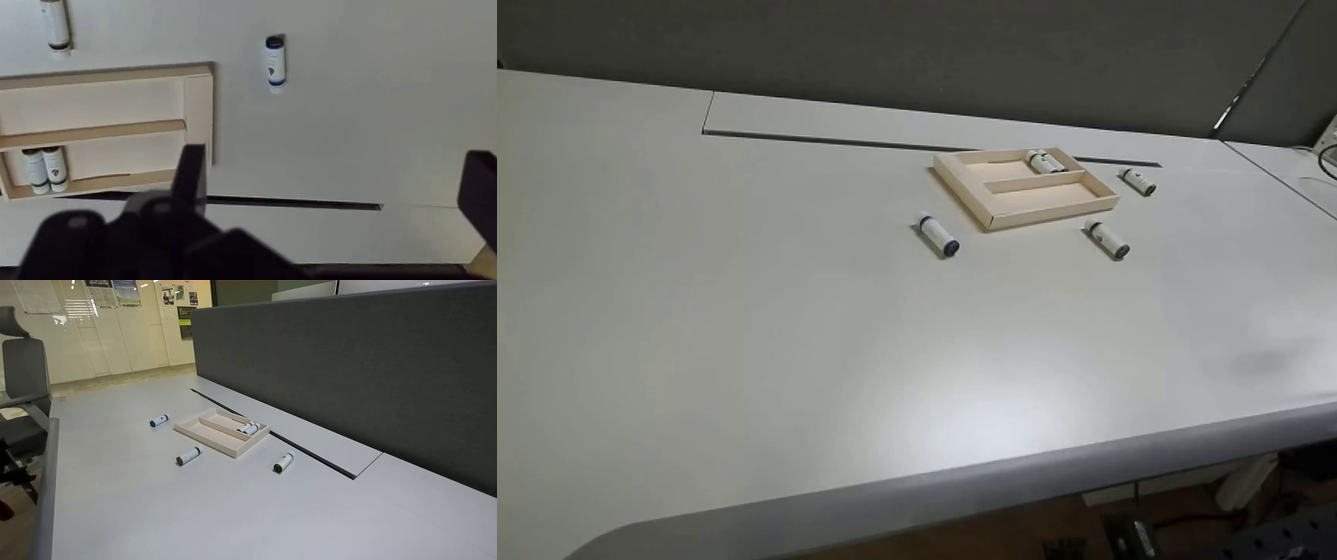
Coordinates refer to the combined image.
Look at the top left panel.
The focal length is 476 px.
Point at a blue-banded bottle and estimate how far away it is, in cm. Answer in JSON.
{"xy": [275, 62], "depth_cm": 63.8}
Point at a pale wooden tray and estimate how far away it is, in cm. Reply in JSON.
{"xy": [85, 107], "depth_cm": 62.5}
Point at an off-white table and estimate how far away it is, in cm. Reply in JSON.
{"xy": [380, 36], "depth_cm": 68.0}
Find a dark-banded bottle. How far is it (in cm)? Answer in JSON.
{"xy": [54, 22], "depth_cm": 53.4}
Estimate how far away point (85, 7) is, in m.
0.55
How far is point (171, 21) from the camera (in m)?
0.59
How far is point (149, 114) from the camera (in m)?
0.66
